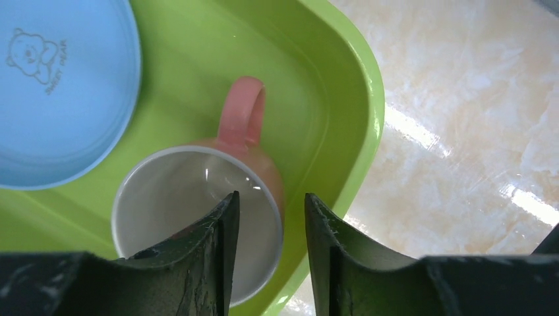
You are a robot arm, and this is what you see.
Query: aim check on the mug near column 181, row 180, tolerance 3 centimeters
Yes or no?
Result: No
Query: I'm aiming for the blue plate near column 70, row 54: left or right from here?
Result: I'm going with left.
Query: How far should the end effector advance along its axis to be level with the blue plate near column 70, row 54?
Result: I'd say 0.122 meters.
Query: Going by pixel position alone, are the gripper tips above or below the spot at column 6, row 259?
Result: The gripper tips appear above the spot at column 6, row 259 in the shot.
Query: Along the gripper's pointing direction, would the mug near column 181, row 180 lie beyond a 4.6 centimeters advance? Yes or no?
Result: No
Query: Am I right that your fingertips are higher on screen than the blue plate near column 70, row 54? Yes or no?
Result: No.
